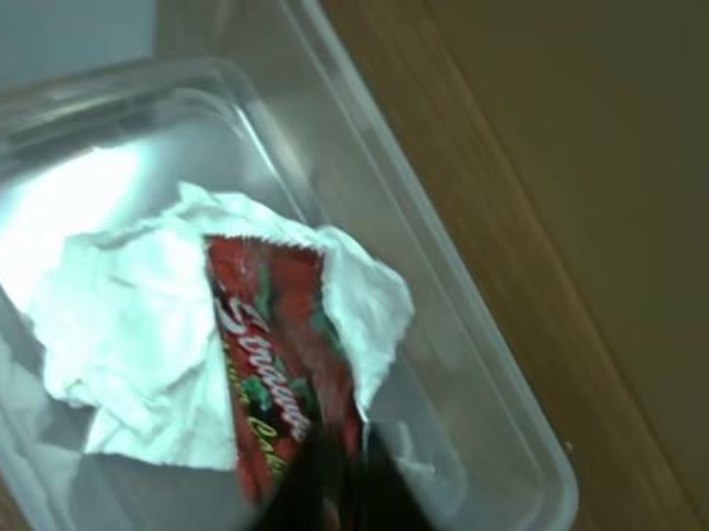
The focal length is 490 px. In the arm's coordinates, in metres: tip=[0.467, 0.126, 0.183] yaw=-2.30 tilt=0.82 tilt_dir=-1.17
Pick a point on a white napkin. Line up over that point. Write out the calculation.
White napkin: pixel (122, 313)
Going straight down, the gripper lands at: (201, 422)
Error right in the image ≈ -0.042 m
Error up in the image ≈ 0.051 m
Image right, in the arm's axes = (cos(yaw), sin(yaw)) = (cos(-2.30), sin(-2.30)) = (-0.666, -0.746)
Image up, in the arm's axes = (-sin(yaw), cos(yaw)) = (0.746, -0.666)
Move = error right × image right + error up × image up = -0.042 × (-0.666, -0.746) + 0.051 × (0.746, -0.666) = (0.066, -0.003) m
New position = tip + move = (0.467, 0.126) + (0.066, -0.003) = (0.533, 0.123) m
Length of the move = √(0.066² + (-0.003)²) = 0.066 m
Lined up already (within 0.02 m)? 0.066 ≥ 0.02, so no
